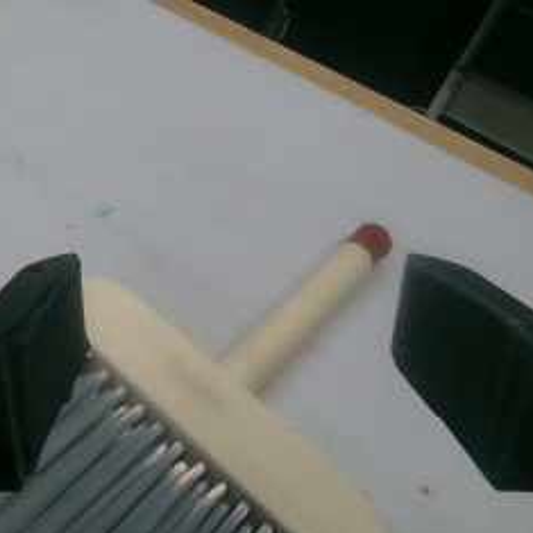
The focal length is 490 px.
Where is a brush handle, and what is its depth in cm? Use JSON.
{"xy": [300, 314], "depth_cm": 24.2}
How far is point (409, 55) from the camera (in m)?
1.572
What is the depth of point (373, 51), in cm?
167.1
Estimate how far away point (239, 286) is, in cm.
25.4
